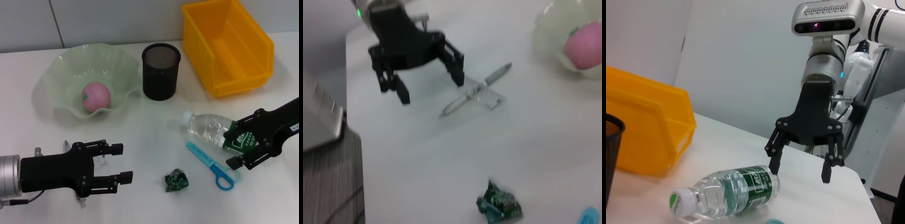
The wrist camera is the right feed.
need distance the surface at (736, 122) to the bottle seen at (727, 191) approximately 547 mm
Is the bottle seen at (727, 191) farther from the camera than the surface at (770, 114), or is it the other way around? the surface at (770, 114)
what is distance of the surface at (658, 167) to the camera approximately 426 mm
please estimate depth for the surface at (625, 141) approximately 415 mm
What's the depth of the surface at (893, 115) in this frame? approximately 1887 mm
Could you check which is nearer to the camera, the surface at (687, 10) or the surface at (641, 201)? the surface at (641, 201)
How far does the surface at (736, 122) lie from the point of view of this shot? approximately 914 mm
